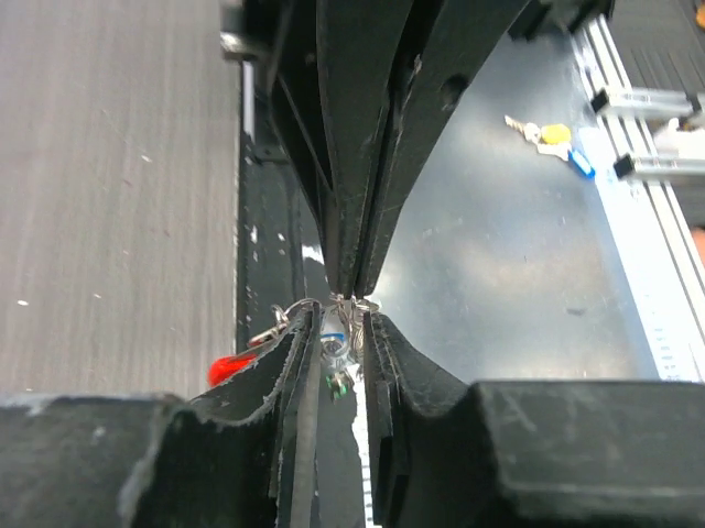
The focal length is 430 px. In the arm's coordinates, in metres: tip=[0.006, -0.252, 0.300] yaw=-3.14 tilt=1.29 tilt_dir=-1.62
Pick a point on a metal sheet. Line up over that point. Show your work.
Metal sheet: at (502, 283)
Where the gripper would land: (293, 402)
Gap right in the image ~ 0.231 m
Gap up in the image ~ 0.135 m
Image right, in the arm's axes = (cos(yaw), sin(yaw)) = (cos(-3.14), sin(-3.14)) = (-1.000, -0.002)
Image up, in the arm's axes = (-sin(yaw), cos(yaw)) = (0.002, -1.000)
Move = gap right * image right + gap up * image up = 0.231 * (-1.000, -0.002) + 0.135 * (0.002, -1.000) = (-0.231, -0.135) m
New position = tip + move = (0.006, -0.252) + (-0.231, -0.135) = (-0.225, -0.387) m
Distance to move = sqrt((-0.231)**2 + (-0.135)**2) = 0.268 m
Lined up before moving (within 0.02 m)? 0.268 >= 0.02, so no
